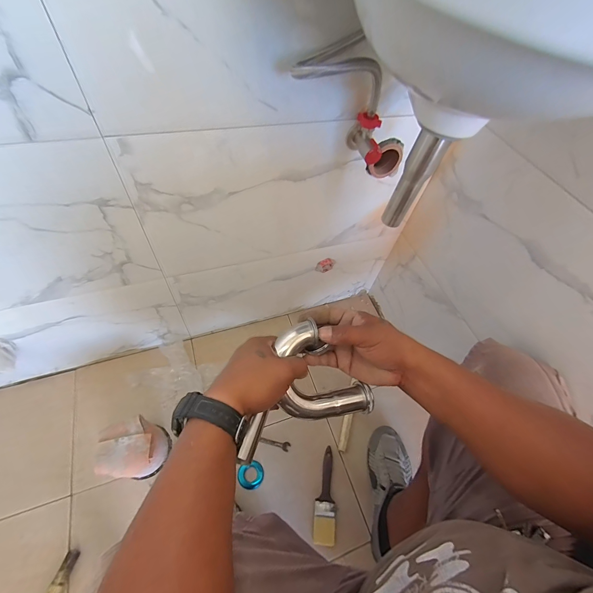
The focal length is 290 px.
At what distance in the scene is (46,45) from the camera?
29.6 centimetres

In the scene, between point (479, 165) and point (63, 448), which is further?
point (63, 448)

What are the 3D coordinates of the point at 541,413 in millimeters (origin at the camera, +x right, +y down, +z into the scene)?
(261, 124, 313)

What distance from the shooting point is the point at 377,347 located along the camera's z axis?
0.342 metres

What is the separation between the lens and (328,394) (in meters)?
0.370

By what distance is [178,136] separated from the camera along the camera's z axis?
0.407 meters

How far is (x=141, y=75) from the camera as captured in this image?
0.343m

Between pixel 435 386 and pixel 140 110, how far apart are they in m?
0.488

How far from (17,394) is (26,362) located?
0.085m

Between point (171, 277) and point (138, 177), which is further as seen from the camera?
point (171, 277)

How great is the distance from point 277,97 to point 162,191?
22.1 centimetres

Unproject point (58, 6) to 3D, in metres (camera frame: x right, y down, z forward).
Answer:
(-0.227, -0.276, 0.281)

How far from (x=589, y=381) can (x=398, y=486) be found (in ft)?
1.331

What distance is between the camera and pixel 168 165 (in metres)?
0.434

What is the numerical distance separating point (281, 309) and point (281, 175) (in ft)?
1.532

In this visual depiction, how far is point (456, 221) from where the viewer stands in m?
0.617

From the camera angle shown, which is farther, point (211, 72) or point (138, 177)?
point (138, 177)

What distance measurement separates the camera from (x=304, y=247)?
0.713 m

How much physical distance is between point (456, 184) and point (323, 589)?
67.6 cm

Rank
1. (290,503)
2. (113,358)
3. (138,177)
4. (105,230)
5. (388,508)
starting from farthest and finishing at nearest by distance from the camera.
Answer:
(113,358) > (290,503) > (388,508) > (105,230) > (138,177)

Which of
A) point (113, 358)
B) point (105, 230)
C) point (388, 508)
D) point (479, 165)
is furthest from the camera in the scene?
point (113, 358)

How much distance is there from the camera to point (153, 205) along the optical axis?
1.576 feet

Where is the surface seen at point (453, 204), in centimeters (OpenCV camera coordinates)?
(32.6, -19.1, 61.2)
